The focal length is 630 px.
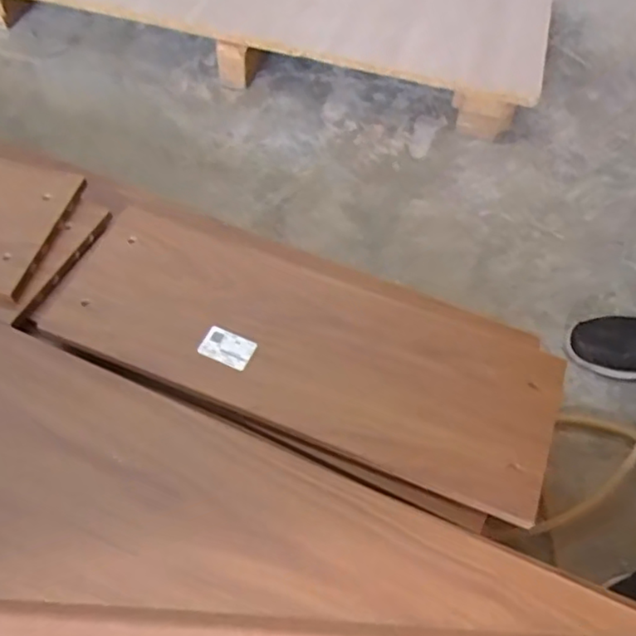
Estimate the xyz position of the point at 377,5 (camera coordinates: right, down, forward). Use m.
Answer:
(0.117, -0.614, 1.234)

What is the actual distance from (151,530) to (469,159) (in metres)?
0.876

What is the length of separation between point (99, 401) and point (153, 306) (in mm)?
125

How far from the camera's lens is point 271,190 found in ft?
3.558

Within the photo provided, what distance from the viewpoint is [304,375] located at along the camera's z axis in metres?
0.723

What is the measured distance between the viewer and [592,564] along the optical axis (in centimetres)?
79.3

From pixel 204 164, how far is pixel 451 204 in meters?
0.445

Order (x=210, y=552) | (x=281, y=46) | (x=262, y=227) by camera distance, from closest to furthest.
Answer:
(x=210, y=552)
(x=262, y=227)
(x=281, y=46)

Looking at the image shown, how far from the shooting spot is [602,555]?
31.38 inches

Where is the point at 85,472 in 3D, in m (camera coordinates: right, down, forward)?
(-0.248, 0.164, 0.670)

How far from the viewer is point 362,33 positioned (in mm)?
1192

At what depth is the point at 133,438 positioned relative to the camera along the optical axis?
27.13 inches

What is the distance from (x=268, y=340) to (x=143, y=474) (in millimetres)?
203

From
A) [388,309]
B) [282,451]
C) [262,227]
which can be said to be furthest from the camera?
[262,227]

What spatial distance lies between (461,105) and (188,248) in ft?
2.290

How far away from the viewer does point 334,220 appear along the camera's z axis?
3.536ft

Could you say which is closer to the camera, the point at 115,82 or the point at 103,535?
the point at 103,535

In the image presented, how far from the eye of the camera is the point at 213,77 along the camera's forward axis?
1.262m

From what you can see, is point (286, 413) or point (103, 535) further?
point (286, 413)

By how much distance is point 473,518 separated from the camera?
2.213ft

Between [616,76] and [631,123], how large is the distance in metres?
0.159

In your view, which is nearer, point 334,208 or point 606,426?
point 606,426

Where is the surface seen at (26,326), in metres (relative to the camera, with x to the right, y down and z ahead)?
(-0.350, 0.010, 0.753)
